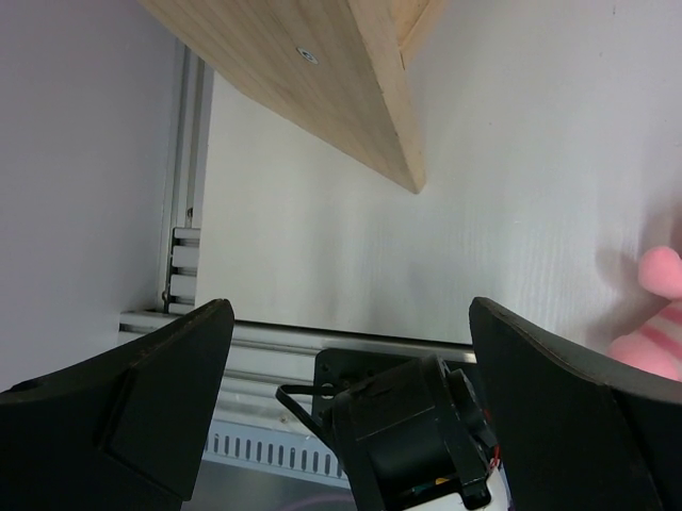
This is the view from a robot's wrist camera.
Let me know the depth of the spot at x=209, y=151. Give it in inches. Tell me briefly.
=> Looks like 16 inches.
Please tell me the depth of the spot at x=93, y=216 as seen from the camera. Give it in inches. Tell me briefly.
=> The spot at x=93, y=216 sits about 15 inches away.
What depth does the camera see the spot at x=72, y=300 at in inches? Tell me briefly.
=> Maybe 14 inches.
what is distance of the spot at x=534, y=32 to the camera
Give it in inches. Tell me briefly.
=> Around 13 inches.
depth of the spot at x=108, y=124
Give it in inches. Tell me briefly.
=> 15 inches, roughly.
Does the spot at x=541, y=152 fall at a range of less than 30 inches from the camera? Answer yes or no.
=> yes
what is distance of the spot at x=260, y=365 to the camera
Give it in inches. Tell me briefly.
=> About 15 inches from the camera.
